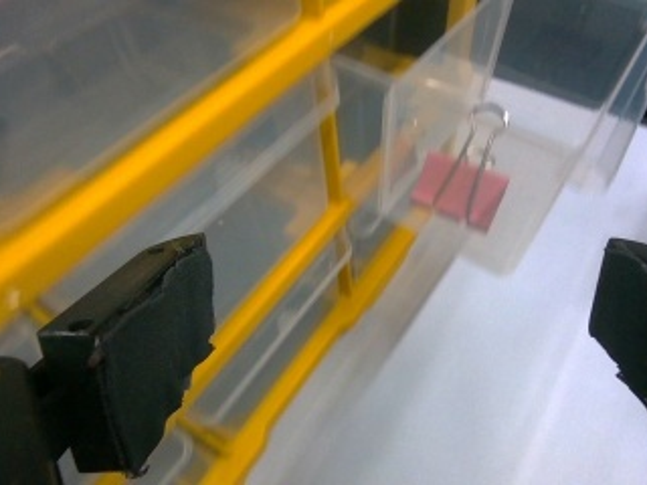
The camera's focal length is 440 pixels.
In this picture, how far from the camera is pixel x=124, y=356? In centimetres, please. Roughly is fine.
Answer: 7 centimetres.
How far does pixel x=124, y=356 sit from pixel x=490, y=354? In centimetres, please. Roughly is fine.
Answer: 27 centimetres.
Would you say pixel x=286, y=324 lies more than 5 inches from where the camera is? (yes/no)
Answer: Yes.
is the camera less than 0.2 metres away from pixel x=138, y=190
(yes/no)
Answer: Yes.
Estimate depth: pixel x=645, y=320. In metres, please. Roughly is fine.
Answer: 0.07 metres.
